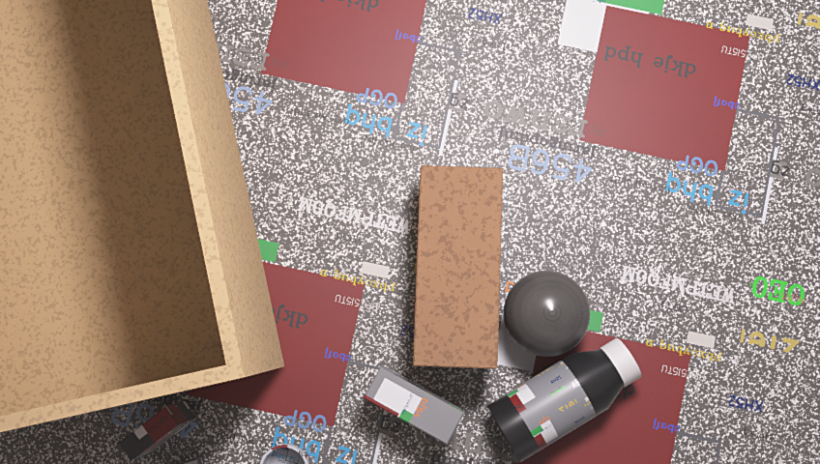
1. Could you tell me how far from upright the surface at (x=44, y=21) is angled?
90°
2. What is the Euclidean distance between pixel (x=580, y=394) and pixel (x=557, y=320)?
52 mm
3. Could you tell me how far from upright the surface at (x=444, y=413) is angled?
90°
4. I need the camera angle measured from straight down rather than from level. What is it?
6°
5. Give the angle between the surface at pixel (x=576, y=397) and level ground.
5°
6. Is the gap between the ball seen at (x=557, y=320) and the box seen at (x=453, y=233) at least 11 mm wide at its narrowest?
no
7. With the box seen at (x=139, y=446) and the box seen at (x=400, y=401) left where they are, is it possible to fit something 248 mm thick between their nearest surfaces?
no
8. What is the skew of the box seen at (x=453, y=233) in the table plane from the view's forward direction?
2°
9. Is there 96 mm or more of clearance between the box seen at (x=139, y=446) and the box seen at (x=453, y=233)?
yes
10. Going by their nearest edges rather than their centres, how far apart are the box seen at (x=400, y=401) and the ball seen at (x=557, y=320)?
56 mm
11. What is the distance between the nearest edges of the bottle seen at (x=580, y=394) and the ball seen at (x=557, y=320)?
4 mm
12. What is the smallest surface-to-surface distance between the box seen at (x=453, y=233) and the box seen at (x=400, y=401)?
11 mm
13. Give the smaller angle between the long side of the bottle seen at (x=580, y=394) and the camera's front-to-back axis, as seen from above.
59°
